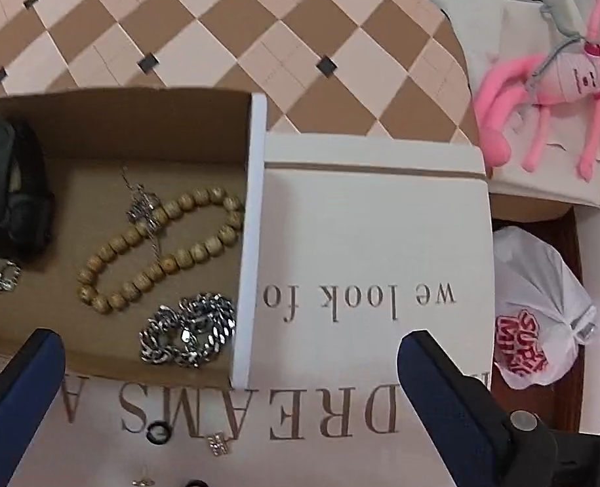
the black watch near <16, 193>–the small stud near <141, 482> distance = 17cm
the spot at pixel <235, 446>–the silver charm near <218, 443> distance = 1cm
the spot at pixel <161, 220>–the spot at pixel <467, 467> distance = 19cm
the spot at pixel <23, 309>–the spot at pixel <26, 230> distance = 5cm
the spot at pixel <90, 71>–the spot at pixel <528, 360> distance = 64cm
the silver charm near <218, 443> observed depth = 19cm
